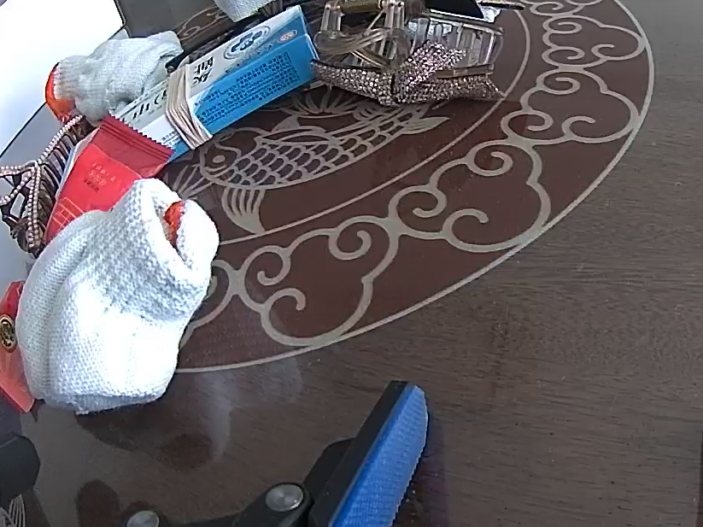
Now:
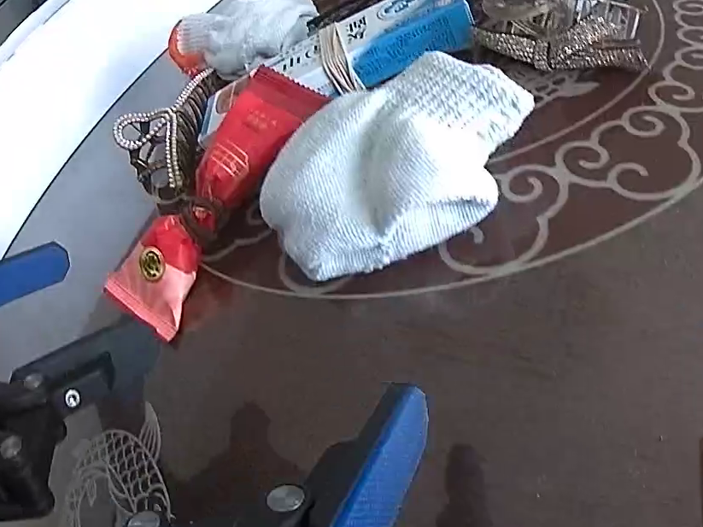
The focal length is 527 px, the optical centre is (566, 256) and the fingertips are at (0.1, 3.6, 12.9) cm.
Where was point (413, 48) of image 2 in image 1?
[254, 89]
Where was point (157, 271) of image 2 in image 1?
[10, 340]
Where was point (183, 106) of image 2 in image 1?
[48, 157]
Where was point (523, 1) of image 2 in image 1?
[360, 30]
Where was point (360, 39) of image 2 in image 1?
[204, 82]
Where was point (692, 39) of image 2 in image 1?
[558, 61]
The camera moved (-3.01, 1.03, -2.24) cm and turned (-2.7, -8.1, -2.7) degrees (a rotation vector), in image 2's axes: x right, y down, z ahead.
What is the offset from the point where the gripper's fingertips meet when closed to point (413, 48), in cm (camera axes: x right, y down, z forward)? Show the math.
Match in image 1: (254, 89)
Lens distortion: too large to triangulate
Depth by eye ≈ 22.1 cm
Right of the camera ≈ -7.0 cm
Down from the camera ≈ -9.6 cm
From the fingertips = (right, down, depth) - fingertips = (-7.0, -9.6, 22.1) - (0.1, 3.6, 12.9) = (-7.1, -13.2, 9.2) cm
Between the fingers? no
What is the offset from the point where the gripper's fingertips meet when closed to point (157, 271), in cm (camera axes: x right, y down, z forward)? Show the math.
Match in image 1: (10, 340)
Lens distortion: too large to triangulate
Depth by eye ≈ 16.2 cm
Right of the camera ≈ -16.2 cm
Down from the camera ≈ 0.6 cm
From the fingertips = (right, down, depth) - fingertips = (-16.2, 0.6, 16.2) - (0.1, 3.6, 12.9) = (-16.3, -3.0, 3.3) cm
Between the fingers? no
